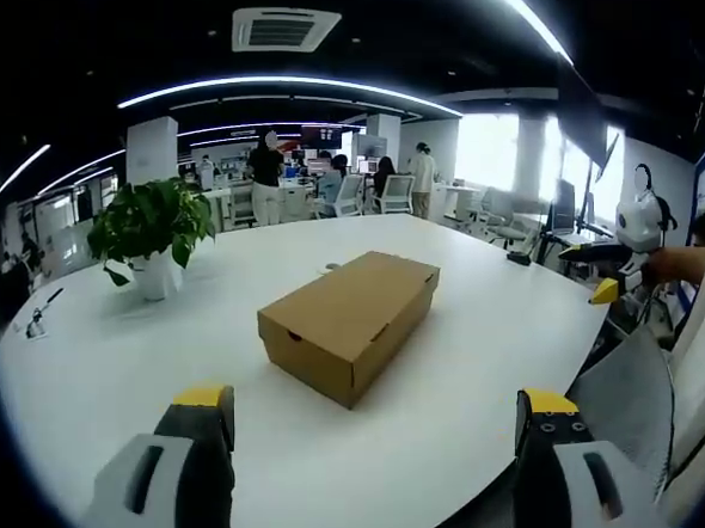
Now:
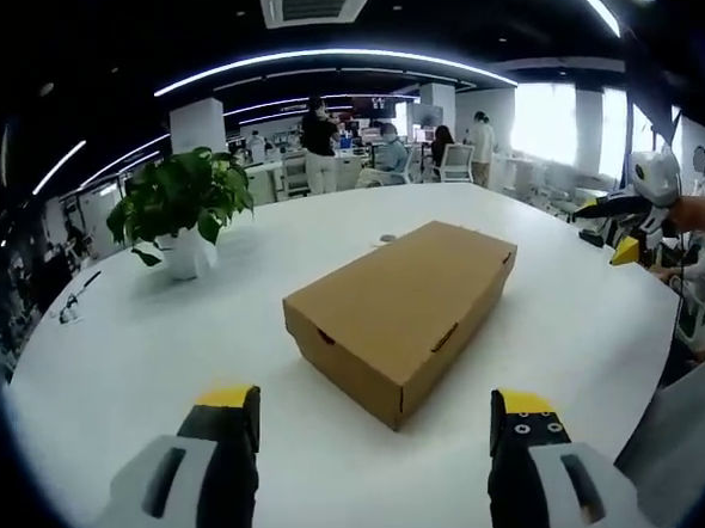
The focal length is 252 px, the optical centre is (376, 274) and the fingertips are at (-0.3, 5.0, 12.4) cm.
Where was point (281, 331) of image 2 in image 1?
[251, 341]
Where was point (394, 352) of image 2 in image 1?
[345, 342]
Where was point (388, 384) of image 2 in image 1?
[341, 362]
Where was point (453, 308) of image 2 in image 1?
[385, 313]
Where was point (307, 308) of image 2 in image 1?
[278, 316]
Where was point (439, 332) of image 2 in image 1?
[376, 329]
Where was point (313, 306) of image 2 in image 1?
[283, 315]
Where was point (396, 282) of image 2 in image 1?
[342, 298]
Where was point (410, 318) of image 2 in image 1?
[354, 321]
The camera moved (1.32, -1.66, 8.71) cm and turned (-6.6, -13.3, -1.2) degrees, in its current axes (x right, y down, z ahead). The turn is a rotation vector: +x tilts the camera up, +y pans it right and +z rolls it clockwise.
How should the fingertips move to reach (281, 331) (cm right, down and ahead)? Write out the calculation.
In image 1: (251, 341)
Lens distortion: too large to triangulate
Estimated depth ≈ 33.9 cm
Right of the camera ≈ -13.6 cm
Down from the camera ≈ 8.2 cm
Offset = (right, down, depth) − fingertips = (-13.6, 8.2, 33.9) − (-0.3, 5.0, 12.4) = (-13.3, 3.2, 21.5) cm
Between the fingers? no
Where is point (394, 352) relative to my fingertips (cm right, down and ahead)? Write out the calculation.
In image 1: (345, 342)
Lens distortion: small
With the camera's turn undone = (345, 342) rotated by (6.6, 13.3, 1.2) degrees = (403, 311)
Shift in y = 311 − 352 = -41 px
Pixels from centre = 311 − 274 = 37 px
Depth = (focal length × move down − pixels from centre × move ahead) / shift = (252 × (-1.66) − 37 × 8.71) / (-41) = (-418.32 − 322.27) / (-41) = -740.59 / (-41) = 18.1 cm
Right of the camera ≈ 1.4 cm
Down from the camera ≈ 5.8 cm
Offset = (right, down, depth) − fingertips = (1.4, 5.8, 18.1) − (-0.3, 5.0, 12.4) = (1.7, 0.8, 5.7) cm
Between the fingers? no
